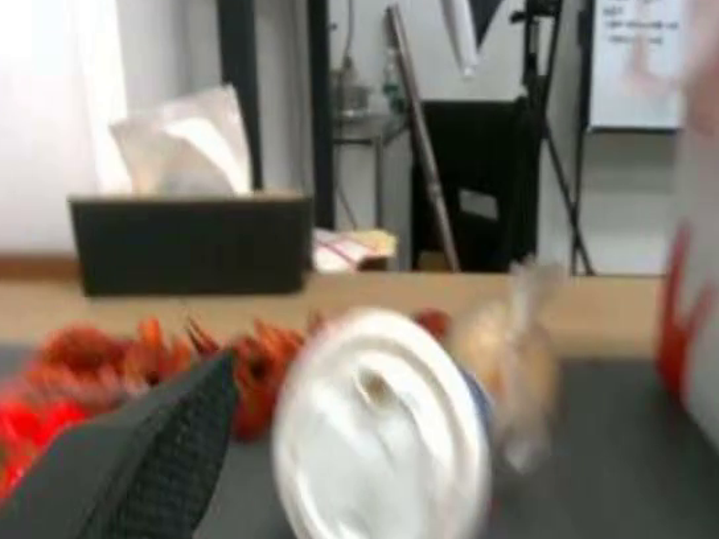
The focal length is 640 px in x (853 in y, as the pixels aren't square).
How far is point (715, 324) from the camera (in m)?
0.345
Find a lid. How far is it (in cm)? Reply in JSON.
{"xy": [379, 436], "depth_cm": 25.8}
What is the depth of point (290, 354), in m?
0.442
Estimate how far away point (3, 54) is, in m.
0.675
